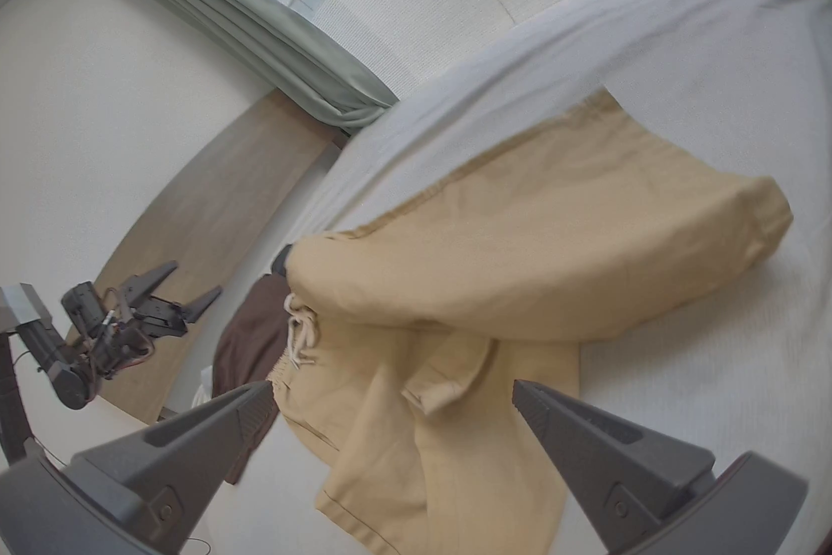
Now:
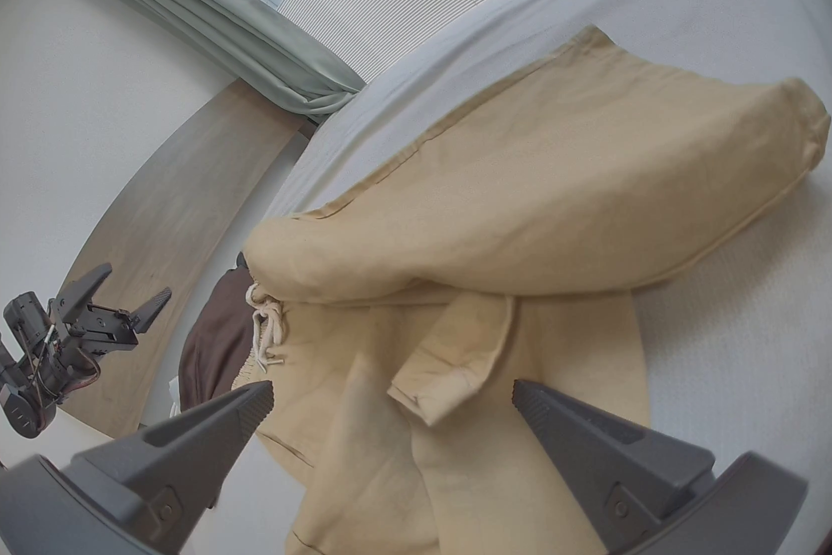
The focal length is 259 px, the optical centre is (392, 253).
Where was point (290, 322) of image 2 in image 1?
[322, 329]
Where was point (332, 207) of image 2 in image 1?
[363, 230]
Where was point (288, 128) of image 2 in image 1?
[322, 138]
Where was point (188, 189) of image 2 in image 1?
[225, 193]
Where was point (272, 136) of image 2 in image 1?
[306, 145]
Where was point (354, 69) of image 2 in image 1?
[387, 84]
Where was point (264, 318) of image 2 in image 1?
[299, 324]
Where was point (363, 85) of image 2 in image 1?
[395, 100]
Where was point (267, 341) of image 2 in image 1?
[301, 344]
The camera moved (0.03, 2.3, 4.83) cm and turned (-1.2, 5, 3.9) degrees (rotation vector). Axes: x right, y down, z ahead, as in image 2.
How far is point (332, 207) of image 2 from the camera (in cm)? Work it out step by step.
Match in image 1: (363, 230)
Lens distortion: small
With the camera's turn undone = (363, 230) rotated by (1.2, -5, -3.9) degrees = (338, 227)
Parallax in y = 227 - 207 = 20 px
Pixels from centre = 227 - 253 = -26 px
Depth = (focal length × move down - pixels from centre × move ahead) / parallax = (259 × 2.3 - (-26) × 4.83) / 20 = (595.7 - (-125.58)) / 20 = 721.28 / 20 = 36.1 cm
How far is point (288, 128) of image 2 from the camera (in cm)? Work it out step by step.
Match in image 1: (322, 138)
Lens distortion: too large to triangulate
Estimated depth ≈ 107.3 cm
